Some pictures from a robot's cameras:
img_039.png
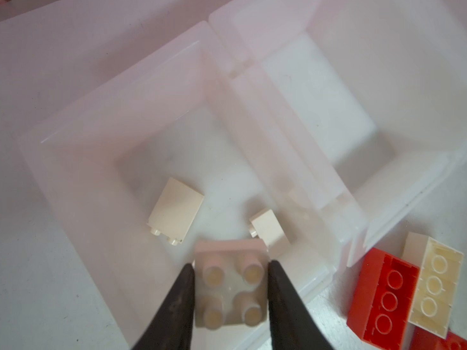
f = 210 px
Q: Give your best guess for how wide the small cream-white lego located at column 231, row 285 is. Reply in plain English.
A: Around 28 mm across.
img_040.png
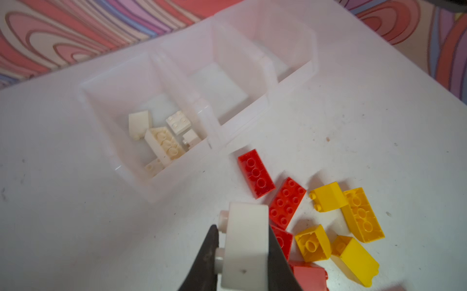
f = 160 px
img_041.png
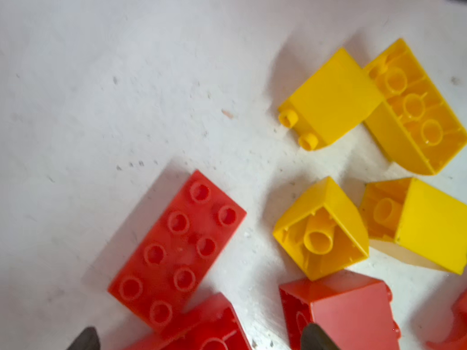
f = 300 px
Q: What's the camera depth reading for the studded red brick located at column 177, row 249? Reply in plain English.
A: Somewhere near 136 mm.
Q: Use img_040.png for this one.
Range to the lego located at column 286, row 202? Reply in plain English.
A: Around 237 mm.
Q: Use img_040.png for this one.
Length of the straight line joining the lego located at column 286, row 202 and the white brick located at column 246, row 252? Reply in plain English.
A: Roughly 184 mm in a straight line.
